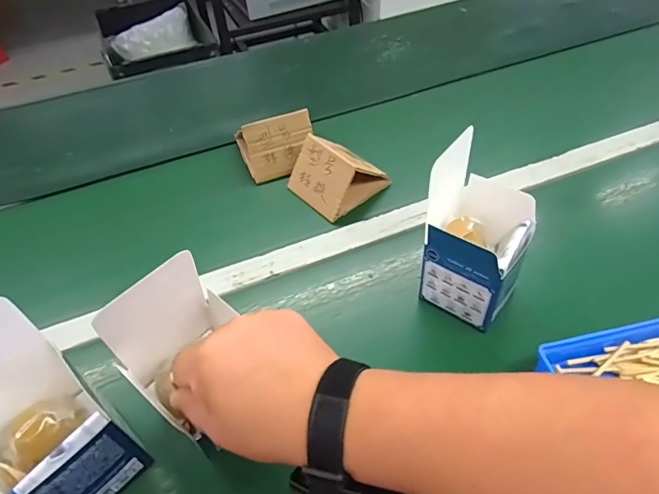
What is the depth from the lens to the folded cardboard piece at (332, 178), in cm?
62.6
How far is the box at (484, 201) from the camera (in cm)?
46.2
